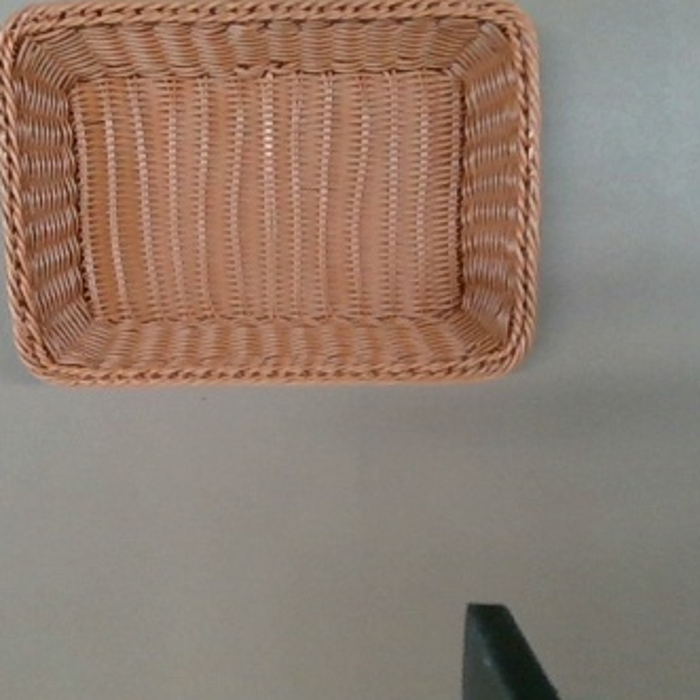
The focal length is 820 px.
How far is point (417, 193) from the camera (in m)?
0.585
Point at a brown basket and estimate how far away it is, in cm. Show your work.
Position in the image: (259, 191)
Endpoints: (3, 191), (536, 187)
Size in the image = sqrt((536 - 3)^2 + (191 - 187)^2) = 533 px
Actual size: about 34.4 cm
Distance = focal length * actual size / size in the image = 820 * 34.4 / 533 = 52.9 cm
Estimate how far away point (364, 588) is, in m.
0.639
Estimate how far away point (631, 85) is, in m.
0.579
